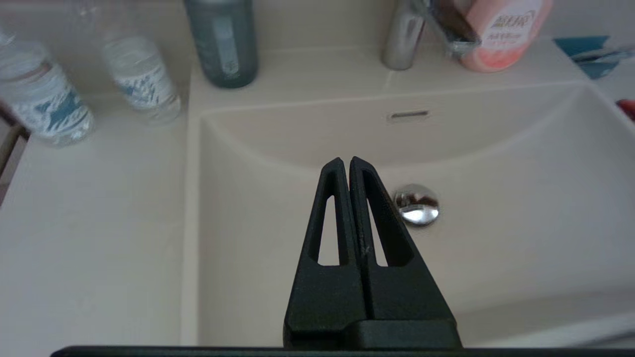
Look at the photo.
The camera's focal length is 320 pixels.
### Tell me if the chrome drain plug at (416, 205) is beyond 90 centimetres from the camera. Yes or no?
no

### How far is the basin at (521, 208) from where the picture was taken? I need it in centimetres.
It's 47.4 centimetres away.

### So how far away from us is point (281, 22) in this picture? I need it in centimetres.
Its depth is about 45.5 centimetres.

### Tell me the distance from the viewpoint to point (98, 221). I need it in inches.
It's roughly 14.9 inches from the lens.

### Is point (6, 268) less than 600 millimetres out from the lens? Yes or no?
yes

